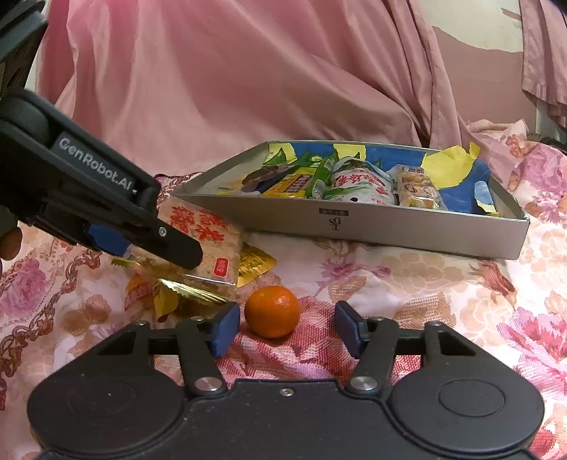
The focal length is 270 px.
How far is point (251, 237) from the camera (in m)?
0.244
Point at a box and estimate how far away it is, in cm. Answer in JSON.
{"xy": [475, 235], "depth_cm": 16.5}
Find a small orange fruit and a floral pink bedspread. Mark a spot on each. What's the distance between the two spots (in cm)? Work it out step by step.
Small orange fruit: pixel (272, 312), depth ≈ 14.9 cm
Floral pink bedspread: pixel (63, 297), depth ≈ 18.3 cm
Difference in the image plane ≈ 20.6 cm
Depth difference = 18.3 - 14.9 = 3.4 cm
Straight-line distance = √(difference in the image plane² + depth difference²) = √(20.6² + 3.4²) = 20.9 cm
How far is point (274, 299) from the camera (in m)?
0.151
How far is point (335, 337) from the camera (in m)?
0.145
